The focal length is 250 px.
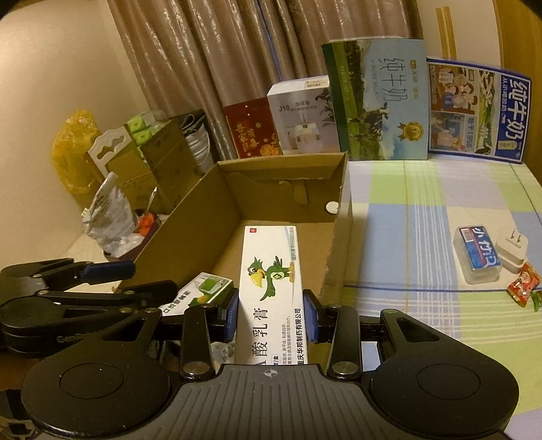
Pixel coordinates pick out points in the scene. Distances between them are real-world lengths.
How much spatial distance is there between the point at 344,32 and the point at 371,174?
3.386 feet

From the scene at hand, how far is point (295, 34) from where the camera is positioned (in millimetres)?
1033

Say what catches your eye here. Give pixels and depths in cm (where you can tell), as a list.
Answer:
- white plug adapter (512, 250)
- blue label (478, 257): 25.2 cm
- red sweet wrapper (523, 284)
- red box (252, 132): 56.3 cm
- green parrot (271, 288): 13.4 cm
- humidifier box (301, 115): 49.4 cm

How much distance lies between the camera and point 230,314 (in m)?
0.107

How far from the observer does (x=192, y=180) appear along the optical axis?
136.6 cm

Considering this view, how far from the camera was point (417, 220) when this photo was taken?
0.369 m

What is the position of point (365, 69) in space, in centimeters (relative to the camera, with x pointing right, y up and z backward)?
(18.0, 31.1, -38.2)

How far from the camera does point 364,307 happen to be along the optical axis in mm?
298

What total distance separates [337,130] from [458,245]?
1.110 feet

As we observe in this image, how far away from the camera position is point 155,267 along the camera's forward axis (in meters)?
0.296

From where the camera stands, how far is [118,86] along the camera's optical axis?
4.603ft

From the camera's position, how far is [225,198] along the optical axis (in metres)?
0.431

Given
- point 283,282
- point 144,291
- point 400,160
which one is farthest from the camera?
point 400,160

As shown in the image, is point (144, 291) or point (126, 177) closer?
point (144, 291)

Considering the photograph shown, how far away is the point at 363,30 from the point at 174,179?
127.1 centimetres

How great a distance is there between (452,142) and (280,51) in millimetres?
1077

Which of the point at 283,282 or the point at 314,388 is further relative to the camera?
the point at 283,282

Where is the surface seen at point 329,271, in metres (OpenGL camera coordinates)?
(0.049, -0.031, -0.204)
